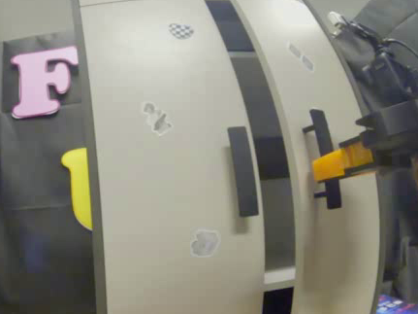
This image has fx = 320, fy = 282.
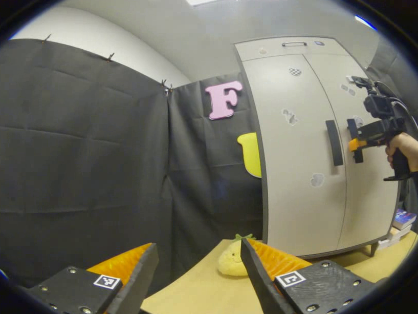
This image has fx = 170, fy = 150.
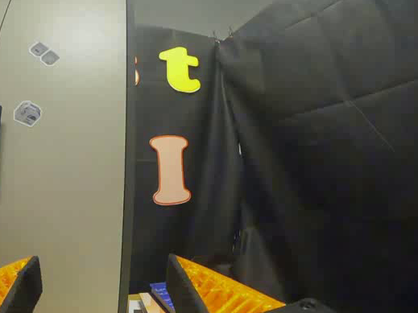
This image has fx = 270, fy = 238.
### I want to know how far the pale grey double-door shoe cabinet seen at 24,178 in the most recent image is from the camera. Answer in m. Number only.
0.320

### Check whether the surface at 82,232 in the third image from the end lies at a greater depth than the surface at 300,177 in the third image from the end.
Yes

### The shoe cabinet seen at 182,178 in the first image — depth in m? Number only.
0.500

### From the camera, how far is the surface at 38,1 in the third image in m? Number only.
0.353

